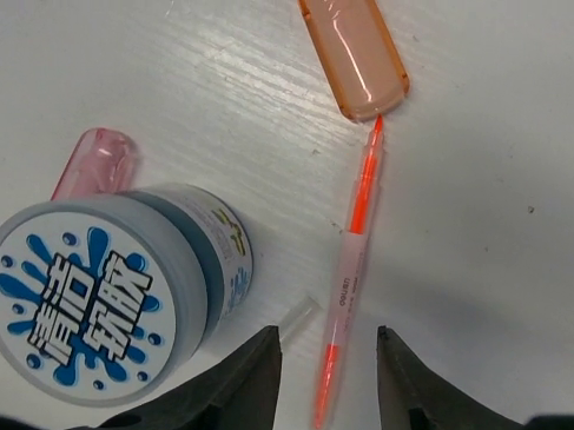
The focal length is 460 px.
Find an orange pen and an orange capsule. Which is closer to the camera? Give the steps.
Orange pen: pixel (347, 285), depth ≈ 19.5 cm
Orange capsule: pixel (356, 52), depth ≈ 16.1 cm
Comparison: 16.1 < 19.5
Closer to the camera: orange capsule
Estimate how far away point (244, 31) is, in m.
0.174
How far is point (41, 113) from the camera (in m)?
0.188
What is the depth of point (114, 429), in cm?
6.8
